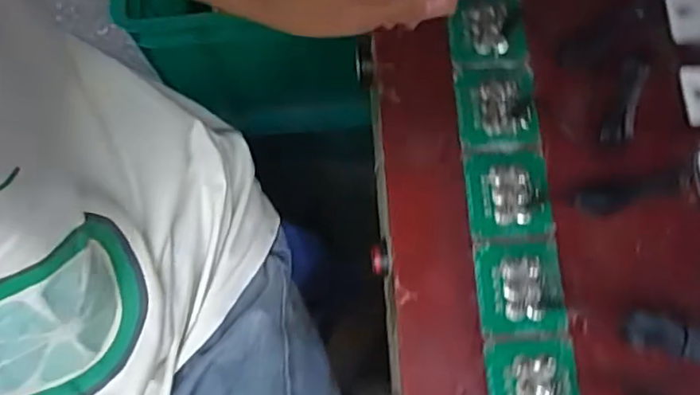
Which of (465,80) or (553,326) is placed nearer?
(553,326)

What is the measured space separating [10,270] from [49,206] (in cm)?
3.7

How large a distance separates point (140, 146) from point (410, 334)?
243mm

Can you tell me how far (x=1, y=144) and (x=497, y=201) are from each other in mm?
330

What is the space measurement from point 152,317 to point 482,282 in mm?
250

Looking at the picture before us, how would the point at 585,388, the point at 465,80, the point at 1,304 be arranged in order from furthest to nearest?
the point at 465,80 → the point at 585,388 → the point at 1,304

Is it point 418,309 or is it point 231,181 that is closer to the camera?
point 418,309

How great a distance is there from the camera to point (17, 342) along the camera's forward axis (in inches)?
13.89

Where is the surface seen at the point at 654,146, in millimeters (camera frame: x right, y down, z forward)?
(233, -39, 455)

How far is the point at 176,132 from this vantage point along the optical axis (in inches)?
18.17

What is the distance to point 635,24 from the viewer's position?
45.1cm

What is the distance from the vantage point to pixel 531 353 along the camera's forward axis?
1.397 ft

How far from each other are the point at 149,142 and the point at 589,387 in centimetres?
36.6

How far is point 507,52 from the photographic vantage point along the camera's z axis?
0.479 m

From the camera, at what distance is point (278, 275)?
523 mm

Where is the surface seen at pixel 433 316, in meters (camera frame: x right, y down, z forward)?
(0.061, 0.087, 0.434)

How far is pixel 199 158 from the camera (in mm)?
479

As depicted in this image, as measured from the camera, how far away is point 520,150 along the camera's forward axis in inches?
18.27

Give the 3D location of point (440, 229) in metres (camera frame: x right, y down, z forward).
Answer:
(0.068, 0.024, 0.450)

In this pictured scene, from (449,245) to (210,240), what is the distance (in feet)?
0.644

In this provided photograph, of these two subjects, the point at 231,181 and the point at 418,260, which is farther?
the point at 231,181

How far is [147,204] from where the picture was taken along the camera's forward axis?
456 mm

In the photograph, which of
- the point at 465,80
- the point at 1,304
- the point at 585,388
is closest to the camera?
the point at 1,304
